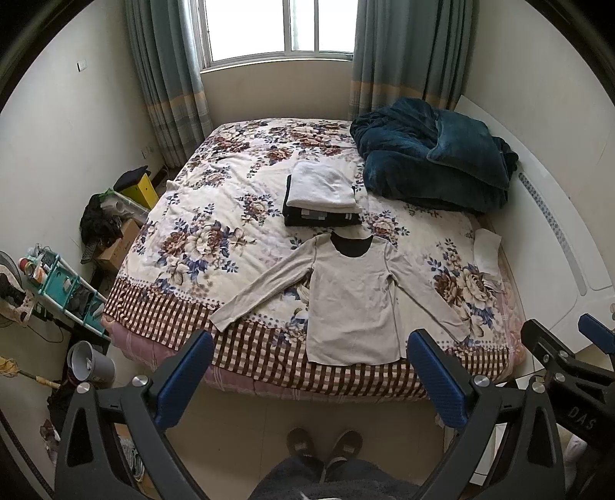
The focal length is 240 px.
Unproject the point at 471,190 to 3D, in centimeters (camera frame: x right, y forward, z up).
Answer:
(76.7, 88.1, 32.4)

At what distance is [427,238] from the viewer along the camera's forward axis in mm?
906

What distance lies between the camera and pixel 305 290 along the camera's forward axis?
75.9cm

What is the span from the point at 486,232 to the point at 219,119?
7.716 feet

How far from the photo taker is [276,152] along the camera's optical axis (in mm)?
1252

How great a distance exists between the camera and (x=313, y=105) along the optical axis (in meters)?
1.813

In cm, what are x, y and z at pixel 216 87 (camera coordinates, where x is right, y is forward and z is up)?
(-84.4, 162.5, 158.3)

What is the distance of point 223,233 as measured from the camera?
2.932 feet

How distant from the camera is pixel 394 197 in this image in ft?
3.305

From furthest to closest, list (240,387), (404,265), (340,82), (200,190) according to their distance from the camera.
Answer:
(340,82) → (200,190) → (404,265) → (240,387)

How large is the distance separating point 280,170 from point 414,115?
2.811 ft

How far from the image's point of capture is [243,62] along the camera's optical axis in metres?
1.476

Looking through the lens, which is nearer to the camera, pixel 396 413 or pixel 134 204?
pixel 396 413

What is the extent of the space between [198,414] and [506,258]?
177.6cm

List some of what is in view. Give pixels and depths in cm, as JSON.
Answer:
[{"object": "beige long-sleeved shirt", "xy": [351, 304], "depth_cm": 73.7}, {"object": "bed", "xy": [215, 239], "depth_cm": 87.9}, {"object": "dark teal blanket", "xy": [434, 154], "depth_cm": 85.6}]

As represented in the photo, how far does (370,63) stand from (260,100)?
1.037m

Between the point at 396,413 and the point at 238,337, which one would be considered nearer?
the point at 238,337

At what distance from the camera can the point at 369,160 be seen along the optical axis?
3.346 ft
